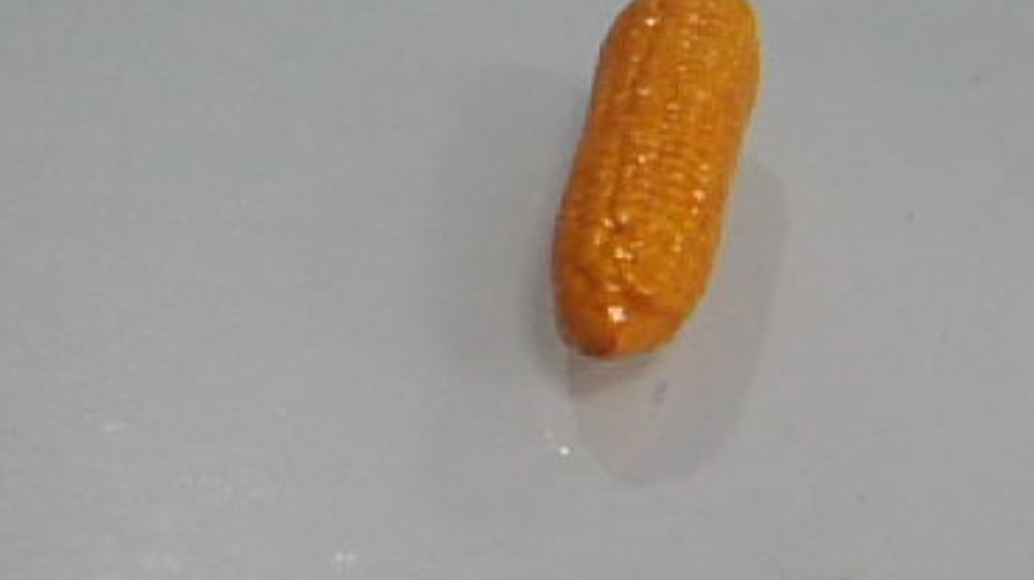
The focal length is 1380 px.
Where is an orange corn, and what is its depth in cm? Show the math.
Position in the image: (676, 82)
Edges: (577, 152), (727, 190)
Size in the image = sqrt((727 - 577)**2 + (190 - 152)**2) = 155 px
True size ~ 3.7 cm
Distance = focal length * true size / size in the image = 1380 * 3.7 / 155 = 32.9 cm
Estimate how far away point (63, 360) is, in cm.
31.3
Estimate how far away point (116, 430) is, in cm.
29.9
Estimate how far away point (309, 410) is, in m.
0.31
